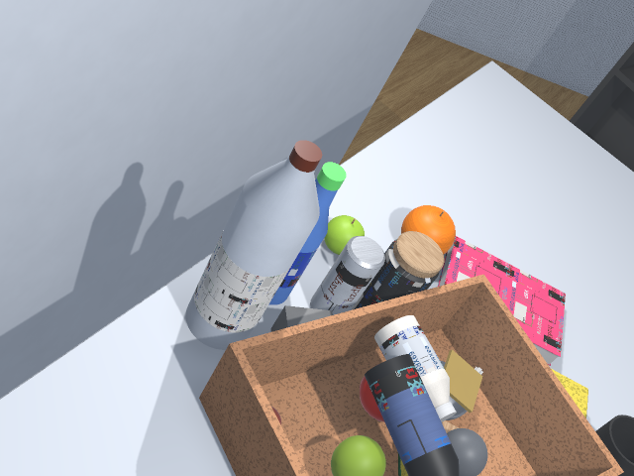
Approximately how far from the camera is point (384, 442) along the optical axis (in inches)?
39.64

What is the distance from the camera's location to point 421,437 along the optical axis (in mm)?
866

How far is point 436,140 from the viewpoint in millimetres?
1470

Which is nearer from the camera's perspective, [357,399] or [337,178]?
[337,178]

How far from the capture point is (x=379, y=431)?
1014 millimetres

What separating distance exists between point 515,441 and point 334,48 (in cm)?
78.0

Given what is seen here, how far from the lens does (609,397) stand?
3.993 feet

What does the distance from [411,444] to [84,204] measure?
574mm

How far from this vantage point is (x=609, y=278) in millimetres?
1406

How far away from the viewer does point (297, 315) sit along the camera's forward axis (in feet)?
3.332

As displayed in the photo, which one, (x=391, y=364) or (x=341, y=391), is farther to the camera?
(x=341, y=391)

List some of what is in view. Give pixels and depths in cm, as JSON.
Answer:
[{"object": "jar", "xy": [404, 269], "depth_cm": 102.6}]

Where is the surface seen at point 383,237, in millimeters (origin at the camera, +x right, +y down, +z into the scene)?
(103, -1, 1250)

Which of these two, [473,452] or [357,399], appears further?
[357,399]

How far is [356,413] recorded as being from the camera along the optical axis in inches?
40.11

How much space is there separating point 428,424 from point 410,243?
0.846ft

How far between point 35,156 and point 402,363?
490 millimetres

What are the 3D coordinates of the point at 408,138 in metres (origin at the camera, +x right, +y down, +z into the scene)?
(0.163, -0.177, 1.441)
